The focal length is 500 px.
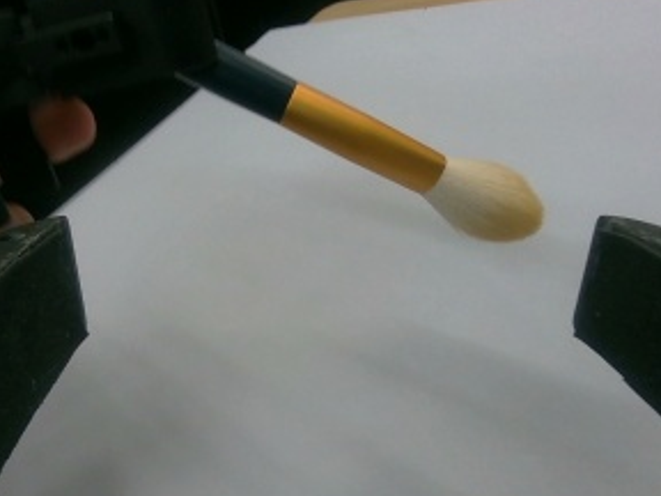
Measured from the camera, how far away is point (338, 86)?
1.379 feet

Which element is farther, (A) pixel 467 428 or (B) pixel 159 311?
(B) pixel 159 311

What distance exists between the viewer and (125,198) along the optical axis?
431 millimetres

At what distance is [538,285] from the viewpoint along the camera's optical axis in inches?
8.39

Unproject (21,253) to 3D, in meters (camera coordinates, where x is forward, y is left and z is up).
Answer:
(0.070, 0.045, -0.001)

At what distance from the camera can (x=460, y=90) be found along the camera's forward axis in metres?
0.343

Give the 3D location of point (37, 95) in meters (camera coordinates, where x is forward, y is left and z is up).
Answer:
(0.113, 0.069, 0.036)

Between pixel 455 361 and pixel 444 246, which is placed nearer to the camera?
pixel 455 361

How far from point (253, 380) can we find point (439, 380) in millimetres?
86

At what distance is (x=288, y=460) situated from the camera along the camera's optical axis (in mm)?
197

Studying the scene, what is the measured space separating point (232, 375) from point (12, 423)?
0.177 meters

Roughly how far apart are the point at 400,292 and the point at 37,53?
0.175 meters

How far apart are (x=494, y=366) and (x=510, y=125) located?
0.524 feet

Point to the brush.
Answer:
(359, 138)

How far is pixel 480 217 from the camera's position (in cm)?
14.2

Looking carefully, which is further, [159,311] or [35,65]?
[159,311]

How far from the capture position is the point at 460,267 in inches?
9.27

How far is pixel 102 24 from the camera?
108mm
